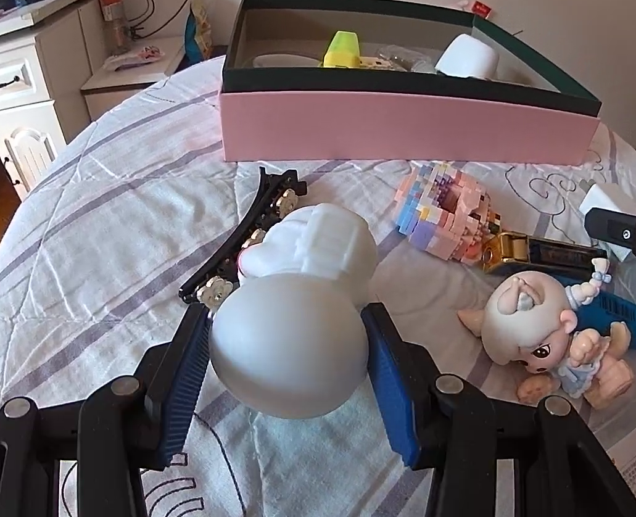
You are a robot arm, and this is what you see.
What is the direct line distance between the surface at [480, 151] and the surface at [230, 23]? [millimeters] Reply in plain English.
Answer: The surface at [480, 151] and the surface at [230, 23] sit about 1252 mm from each other.
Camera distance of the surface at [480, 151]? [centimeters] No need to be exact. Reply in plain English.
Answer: The distance between the lens and the surface at [480, 151] is 24 cm.
